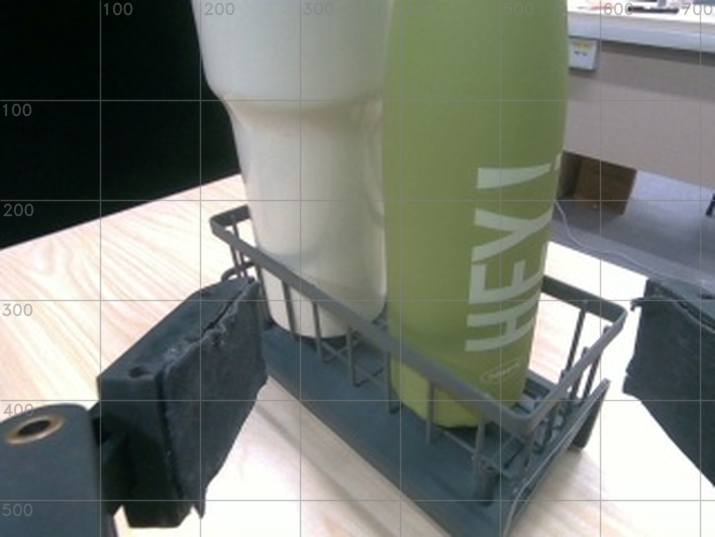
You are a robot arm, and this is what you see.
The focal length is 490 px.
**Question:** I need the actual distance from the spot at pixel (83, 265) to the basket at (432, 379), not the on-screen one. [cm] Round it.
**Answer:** 39 centimeters

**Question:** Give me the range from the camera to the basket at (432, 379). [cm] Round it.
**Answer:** 20 centimeters

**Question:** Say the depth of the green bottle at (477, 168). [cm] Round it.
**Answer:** 16 centimeters

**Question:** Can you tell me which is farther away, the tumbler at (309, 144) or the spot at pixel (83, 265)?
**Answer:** The spot at pixel (83, 265)

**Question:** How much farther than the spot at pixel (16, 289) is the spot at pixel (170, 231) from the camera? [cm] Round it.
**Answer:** 8 centimeters

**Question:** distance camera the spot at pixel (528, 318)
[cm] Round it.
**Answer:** 20 centimeters

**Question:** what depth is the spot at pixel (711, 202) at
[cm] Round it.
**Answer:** 186 centimeters

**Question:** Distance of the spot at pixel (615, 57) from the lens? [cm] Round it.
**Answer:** 136 centimeters

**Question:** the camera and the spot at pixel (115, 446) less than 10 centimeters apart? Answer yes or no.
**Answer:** Yes

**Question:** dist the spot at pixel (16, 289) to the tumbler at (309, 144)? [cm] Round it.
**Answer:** 35 centimeters

